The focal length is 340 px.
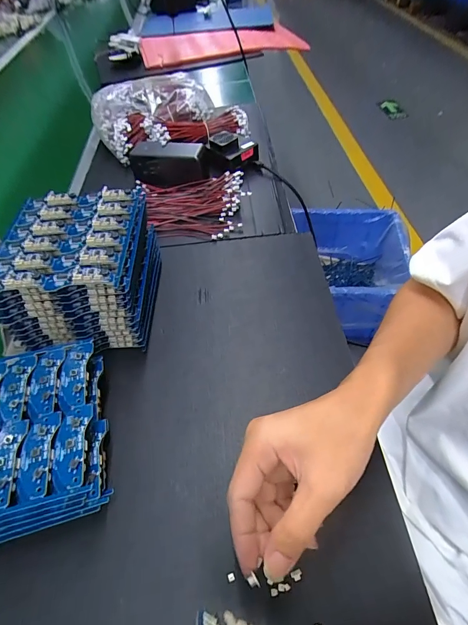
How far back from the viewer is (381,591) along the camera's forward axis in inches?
9.72

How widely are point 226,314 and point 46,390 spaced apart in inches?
8.25

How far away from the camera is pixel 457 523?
36.7 cm

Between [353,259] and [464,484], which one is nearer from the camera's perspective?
[464,484]

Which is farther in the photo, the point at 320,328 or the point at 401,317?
the point at 320,328

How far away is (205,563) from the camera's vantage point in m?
0.27

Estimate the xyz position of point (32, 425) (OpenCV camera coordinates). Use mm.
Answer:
(-165, 93, 278)

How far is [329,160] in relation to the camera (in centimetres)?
200.5

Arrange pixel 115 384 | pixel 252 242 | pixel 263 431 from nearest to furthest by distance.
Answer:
pixel 263 431
pixel 115 384
pixel 252 242

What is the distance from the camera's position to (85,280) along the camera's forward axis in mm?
315

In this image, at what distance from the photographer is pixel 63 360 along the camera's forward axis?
12.46 inches

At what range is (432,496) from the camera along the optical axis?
1.287 ft

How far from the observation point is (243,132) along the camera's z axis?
2.142 feet

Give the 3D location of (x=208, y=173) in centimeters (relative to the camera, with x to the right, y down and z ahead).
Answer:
(-4.5, -24.6, 60.4)

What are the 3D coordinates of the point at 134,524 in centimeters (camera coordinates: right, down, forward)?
(-8.5, 17.9, 28.4)

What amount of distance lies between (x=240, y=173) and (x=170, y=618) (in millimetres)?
588

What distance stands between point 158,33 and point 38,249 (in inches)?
41.55

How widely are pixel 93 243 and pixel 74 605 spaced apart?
30.7 cm

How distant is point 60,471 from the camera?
0.25 meters

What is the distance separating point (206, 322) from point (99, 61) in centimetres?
92.6

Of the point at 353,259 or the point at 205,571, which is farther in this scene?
the point at 353,259

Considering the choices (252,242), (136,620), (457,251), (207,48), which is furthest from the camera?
(207,48)

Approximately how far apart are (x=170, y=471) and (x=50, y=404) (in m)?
0.12
